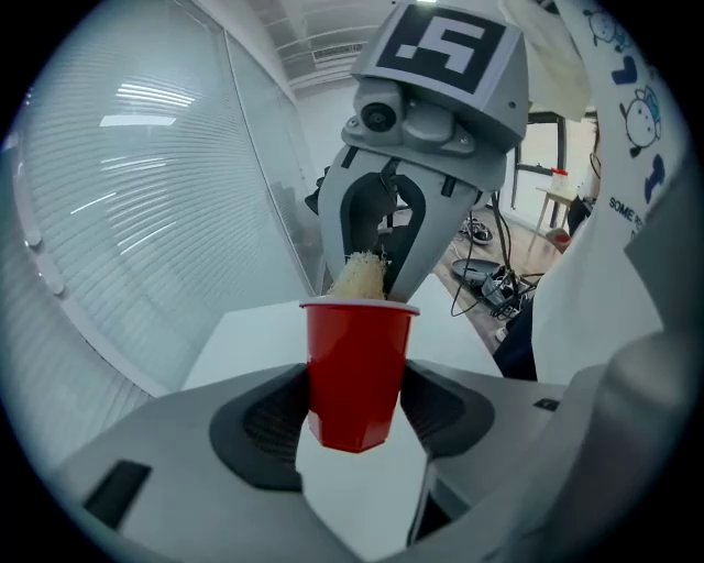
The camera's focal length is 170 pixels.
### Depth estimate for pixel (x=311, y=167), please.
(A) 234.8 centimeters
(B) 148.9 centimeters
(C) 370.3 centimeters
A

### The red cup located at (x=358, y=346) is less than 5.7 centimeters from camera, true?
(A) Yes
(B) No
B

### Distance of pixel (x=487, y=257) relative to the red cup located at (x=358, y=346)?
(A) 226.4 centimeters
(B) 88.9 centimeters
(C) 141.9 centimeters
A

